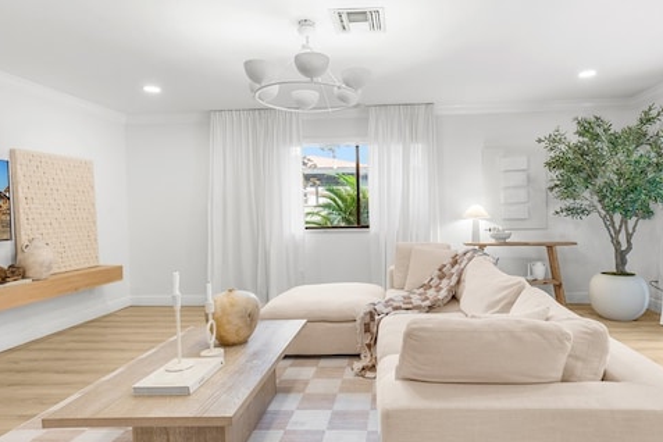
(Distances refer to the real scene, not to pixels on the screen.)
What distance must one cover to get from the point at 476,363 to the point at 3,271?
4.21m

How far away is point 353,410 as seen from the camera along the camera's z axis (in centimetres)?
258

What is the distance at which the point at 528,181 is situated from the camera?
519cm

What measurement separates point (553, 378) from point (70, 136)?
17.6 ft

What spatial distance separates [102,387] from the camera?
207 cm

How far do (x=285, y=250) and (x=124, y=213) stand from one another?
223 cm

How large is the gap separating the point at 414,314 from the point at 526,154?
312 centimetres

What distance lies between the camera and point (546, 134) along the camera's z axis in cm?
515

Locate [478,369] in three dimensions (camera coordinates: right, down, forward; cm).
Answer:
(50, 49, 142)

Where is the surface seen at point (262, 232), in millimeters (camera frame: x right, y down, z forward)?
(-843, 145, 5577)

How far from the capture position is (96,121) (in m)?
5.53

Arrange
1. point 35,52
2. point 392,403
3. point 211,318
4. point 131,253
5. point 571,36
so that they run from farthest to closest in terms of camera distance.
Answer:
point 131,253
point 35,52
point 571,36
point 211,318
point 392,403

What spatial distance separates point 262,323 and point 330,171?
3.10m

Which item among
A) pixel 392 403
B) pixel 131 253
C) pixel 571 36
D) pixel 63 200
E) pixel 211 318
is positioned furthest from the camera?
pixel 131 253

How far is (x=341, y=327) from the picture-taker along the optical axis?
3.48 m

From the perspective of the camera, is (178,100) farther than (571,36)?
Yes

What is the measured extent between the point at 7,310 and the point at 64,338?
1.75 ft

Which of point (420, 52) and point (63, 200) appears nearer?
point (420, 52)

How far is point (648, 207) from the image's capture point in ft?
13.1

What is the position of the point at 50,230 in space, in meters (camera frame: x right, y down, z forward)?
(-2.78, 0.09, 4.70)

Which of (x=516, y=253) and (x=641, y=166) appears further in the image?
(x=516, y=253)

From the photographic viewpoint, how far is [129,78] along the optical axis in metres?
4.39

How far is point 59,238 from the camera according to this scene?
15.7 ft
